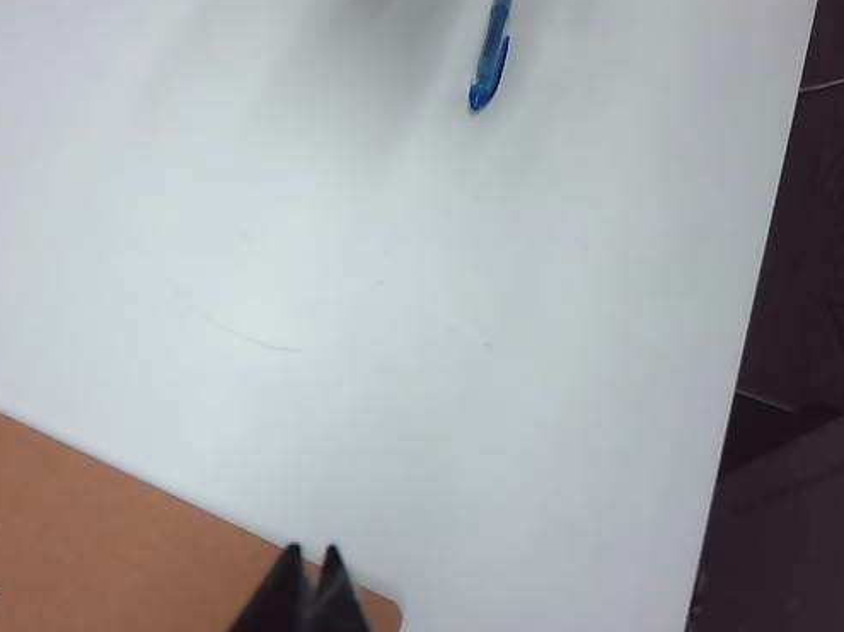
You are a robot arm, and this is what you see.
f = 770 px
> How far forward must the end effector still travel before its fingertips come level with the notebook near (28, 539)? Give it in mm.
166 millimetres.
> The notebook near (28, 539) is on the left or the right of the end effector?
Should be left.
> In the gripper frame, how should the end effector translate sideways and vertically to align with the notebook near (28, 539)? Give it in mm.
Go 143 millimetres to the left and 182 millimetres down.
